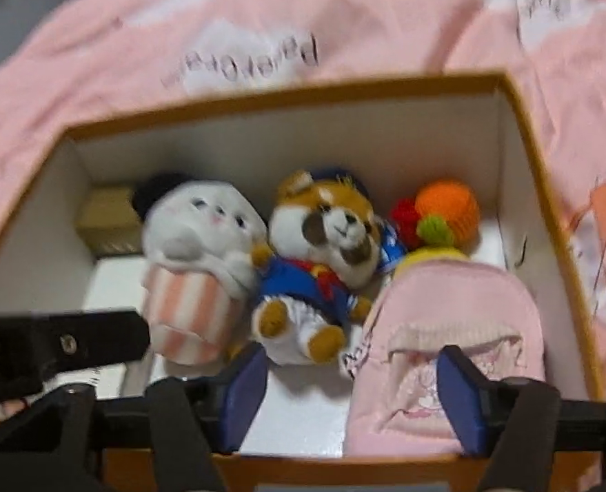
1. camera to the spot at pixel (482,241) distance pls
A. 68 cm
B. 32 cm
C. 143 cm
B
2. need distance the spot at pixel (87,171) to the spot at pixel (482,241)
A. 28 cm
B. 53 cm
A
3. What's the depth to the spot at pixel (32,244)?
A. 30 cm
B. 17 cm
A
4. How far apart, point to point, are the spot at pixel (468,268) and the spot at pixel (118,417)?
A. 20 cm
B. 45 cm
A
